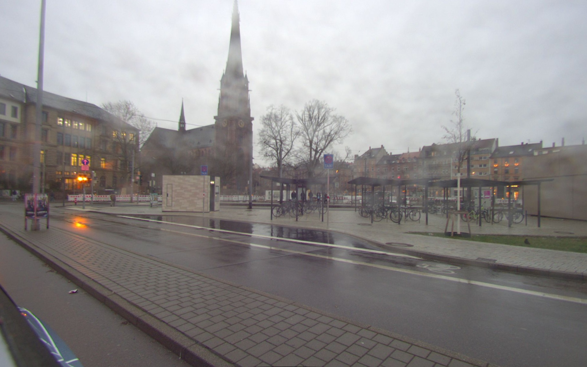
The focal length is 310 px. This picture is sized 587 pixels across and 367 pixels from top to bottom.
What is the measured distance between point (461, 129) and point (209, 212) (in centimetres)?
1764

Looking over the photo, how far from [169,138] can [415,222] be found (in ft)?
225

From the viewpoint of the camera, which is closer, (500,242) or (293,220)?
(500,242)

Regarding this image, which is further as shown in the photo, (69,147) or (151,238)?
(69,147)

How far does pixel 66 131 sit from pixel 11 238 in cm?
7740

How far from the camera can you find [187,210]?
23.3 meters

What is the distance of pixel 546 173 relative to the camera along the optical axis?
73.6ft

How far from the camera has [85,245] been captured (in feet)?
25.1

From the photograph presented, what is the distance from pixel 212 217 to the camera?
783 inches

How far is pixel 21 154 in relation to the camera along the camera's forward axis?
63650 mm

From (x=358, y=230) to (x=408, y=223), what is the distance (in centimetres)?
573

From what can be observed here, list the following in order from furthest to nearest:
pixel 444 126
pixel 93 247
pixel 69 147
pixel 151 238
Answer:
pixel 69 147 → pixel 444 126 → pixel 151 238 → pixel 93 247

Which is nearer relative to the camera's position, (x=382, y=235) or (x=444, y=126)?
(x=382, y=235)

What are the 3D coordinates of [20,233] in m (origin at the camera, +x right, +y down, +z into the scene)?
(-8.89, 1.63, 10.12)

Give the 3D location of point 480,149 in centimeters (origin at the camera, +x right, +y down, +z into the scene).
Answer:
(745, -127, 1185)

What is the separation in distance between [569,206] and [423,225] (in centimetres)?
1178

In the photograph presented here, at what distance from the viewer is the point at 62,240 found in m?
8.46

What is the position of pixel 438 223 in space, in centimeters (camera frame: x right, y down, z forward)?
(875, 233, 1785)

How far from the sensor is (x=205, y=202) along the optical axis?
23.1 meters

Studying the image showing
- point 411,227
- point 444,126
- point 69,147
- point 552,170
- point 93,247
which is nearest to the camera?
point 93,247

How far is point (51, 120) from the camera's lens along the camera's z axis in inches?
2674

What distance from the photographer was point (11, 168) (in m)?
61.7

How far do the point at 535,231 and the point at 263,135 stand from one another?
53317mm
